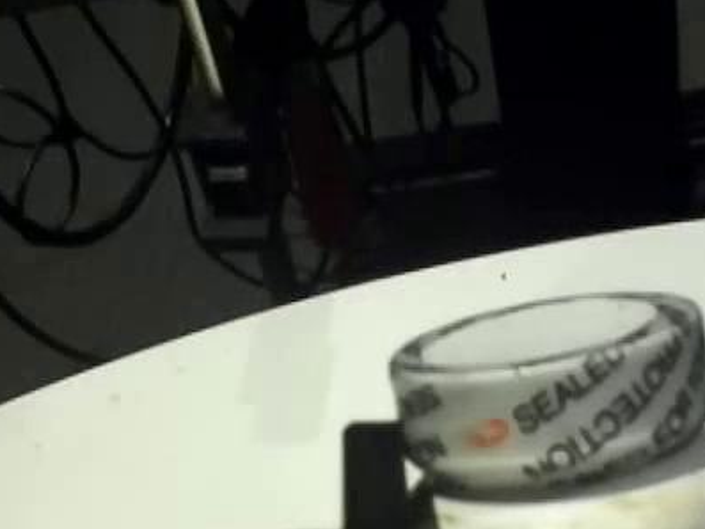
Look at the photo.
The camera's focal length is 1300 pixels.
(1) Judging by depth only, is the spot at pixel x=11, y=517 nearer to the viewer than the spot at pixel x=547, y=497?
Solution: No.
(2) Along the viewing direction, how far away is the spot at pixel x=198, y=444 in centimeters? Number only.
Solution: 35.0
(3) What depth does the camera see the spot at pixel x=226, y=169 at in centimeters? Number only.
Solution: 40.4
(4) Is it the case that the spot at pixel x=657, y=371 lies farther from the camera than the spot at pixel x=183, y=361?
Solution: No.
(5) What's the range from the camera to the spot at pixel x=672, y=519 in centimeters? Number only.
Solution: 14.0
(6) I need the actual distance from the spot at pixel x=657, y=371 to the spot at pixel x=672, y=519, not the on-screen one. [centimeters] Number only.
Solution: 1.6
